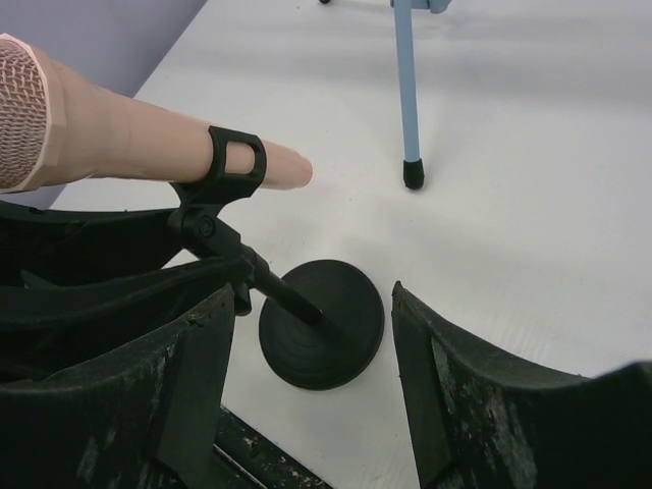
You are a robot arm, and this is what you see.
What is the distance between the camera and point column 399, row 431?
approx. 29.4 centimetres
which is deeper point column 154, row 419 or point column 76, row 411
point column 154, row 419
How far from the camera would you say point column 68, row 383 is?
approx. 6.7 centimetres
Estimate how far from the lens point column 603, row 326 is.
approx. 27.4 centimetres
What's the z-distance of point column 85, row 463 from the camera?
approx. 6.1 centimetres
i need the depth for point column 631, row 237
approx. 29.2 centimetres
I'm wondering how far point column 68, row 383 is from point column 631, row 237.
approx. 35.1 centimetres
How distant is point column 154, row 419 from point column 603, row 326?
approx. 29.8 centimetres
